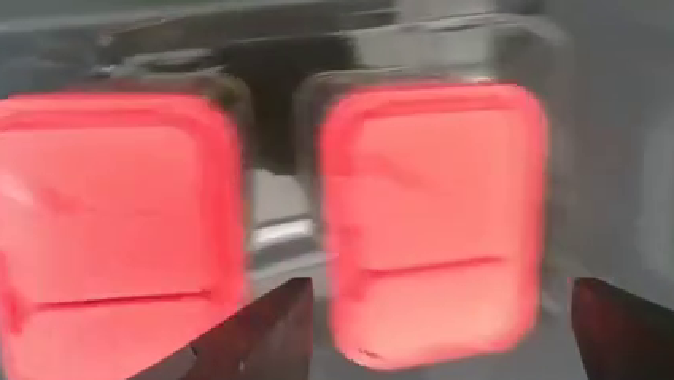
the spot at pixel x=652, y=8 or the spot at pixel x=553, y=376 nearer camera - the spot at pixel x=652, y=8
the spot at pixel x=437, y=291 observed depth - 11.9 centimeters
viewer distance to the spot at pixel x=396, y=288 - 11.8 centimeters
